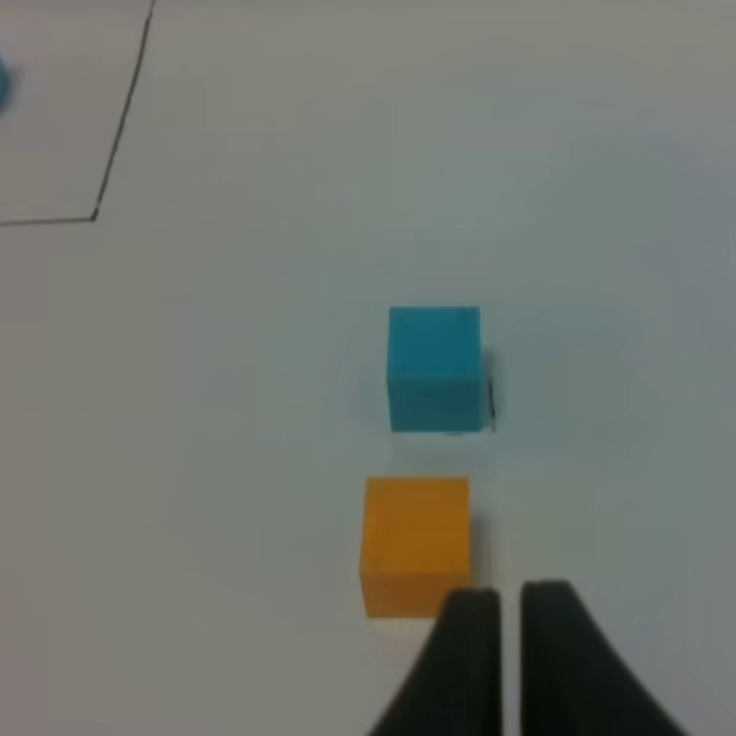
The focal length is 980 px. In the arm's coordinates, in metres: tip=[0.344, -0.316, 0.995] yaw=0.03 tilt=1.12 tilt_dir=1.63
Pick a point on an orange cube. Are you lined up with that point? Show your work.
Orange cube: at (417, 517)
Spot straight below the gripper: below the image
Gap right in the image ≈ -0.024 m
Gap up in the image ≈ 0.152 m
Image right, in the arm's axes = (cos(yaw), sin(yaw)) = (cos(0.03), sin(0.03)) = (1.000, 0.030)
Image up, in the arm's axes = (-sin(yaw), cos(yaw)) = (-0.030, 1.000)
Move = gap right × image right + gap up × image up = -0.024 × (1.000, 0.030) + 0.152 × (-0.030, 1.000) = (-0.029, 0.151) m
Target = tip + move = (0.344, -0.316) + (-0.029, 0.151) = (0.315, -0.165) m
Distance to move = √((-0.029)² + 0.151²) = 0.154 m
Lined up (within 0.02 m)? 0.154 ≥ 0.02, so no
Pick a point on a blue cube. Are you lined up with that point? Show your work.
Blue cube: at (435, 360)
Spot straight below the gripper: below the image
Gap right in the image ≈ -0.018 m
Gap up in the image ≈ 0.229 m
Image right, in the arm's axes = (cos(yaw), sin(yaw)) = (cos(0.03), sin(0.03)) = (1.000, 0.030)
Image up, in the arm's axes = (-sin(yaw), cos(yaw)) = (-0.030, 1.000)
Move = gap right × image right + gap up × image up = -0.018 × (1.000, 0.030) + 0.229 × (-0.030, 1.000) = (-0.025, 0.228) m
Target = tip + move = (0.344, -0.316) + (-0.025, 0.228) = (0.319, -0.088) m
Distance to move = √((-0.025)² + 0.228²) = 0.229 m
Lined up (within 0.02 m)? 0.229 ≥ 0.02, so no
